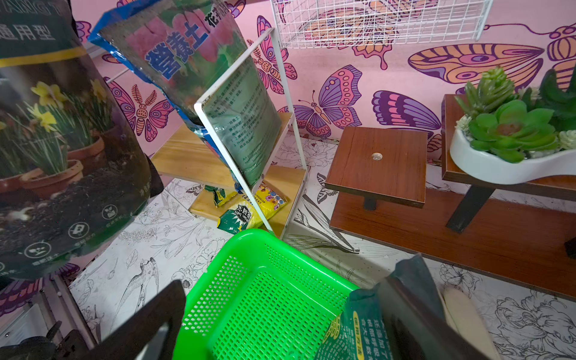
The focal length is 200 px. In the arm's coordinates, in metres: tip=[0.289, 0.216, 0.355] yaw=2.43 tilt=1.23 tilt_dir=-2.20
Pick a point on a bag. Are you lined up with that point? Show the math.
Bag: at (75, 169)
Where the gripper would land if lowered vertically: (331, 357)
Gap right in the image ~ -0.210 m
Gap up in the image ~ 0.111 m
Image right, in the arm's axes = (cos(yaw), sin(yaw)) = (cos(2.43), sin(2.43)) = (-0.757, 0.653)
Image up, in the arm's axes = (-sin(yaw), cos(yaw)) = (-0.653, -0.757)
Move = gap right * image right + gap up * image up = -0.210 * (-0.757, 0.653) + 0.111 * (-0.653, -0.757) = (0.086, -0.221) m
Target = tip + move = (0.289, 0.216) + (0.086, -0.221) = (0.375, -0.005) m
Length of the move = sqrt(0.086**2 + (-0.221)**2) = 0.237 m
Lined up (within 0.02 m)? 0.237 >= 0.02, so no
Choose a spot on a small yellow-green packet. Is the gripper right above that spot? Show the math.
Small yellow-green packet: at (241, 218)
Where the gripper would land if lowered vertically: (331, 357)
Gap right in the image ~ -0.170 m
Gap up in the image ~ 0.232 m
Image right, in the arm's axes = (cos(yaw), sin(yaw)) = (cos(2.43), sin(2.43)) = (-0.757, 0.653)
Image up, in the arm's axes = (-sin(yaw), cos(yaw)) = (-0.653, -0.757)
Move = gap right * image right + gap up * image up = -0.170 * (-0.757, 0.653) + 0.232 * (-0.653, -0.757) = (-0.023, -0.287) m
Target = tip + move = (0.289, 0.216) + (-0.023, -0.287) = (0.266, -0.071) m
Length of the move = sqrt((-0.023)**2 + (-0.287)**2) = 0.288 m
Lined up (within 0.02 m)? 0.288 >= 0.02, so no
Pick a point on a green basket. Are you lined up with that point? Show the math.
Green basket: at (267, 299)
Where the gripper would land if lowered vertically: (331, 357)
Gap right in the image ~ -0.116 m
Gap up in the image ~ 0.086 m
Image right, in the arm's axes = (cos(yaw), sin(yaw)) = (cos(2.43), sin(2.43)) = (-0.757, 0.653)
Image up, in the arm's axes = (-sin(yaw), cos(yaw)) = (-0.653, -0.757)
Move = gap right * image right + gap up * image up = -0.116 * (-0.757, 0.653) + 0.086 * (-0.653, -0.757) = (0.032, -0.141) m
Target = tip + move = (0.289, 0.216) + (0.032, -0.141) = (0.321, 0.075) m
Length of the move = sqrt(0.032**2 + (-0.141)**2) = 0.145 m
Lined up (within 0.02 m)? 0.145 >= 0.02, so no
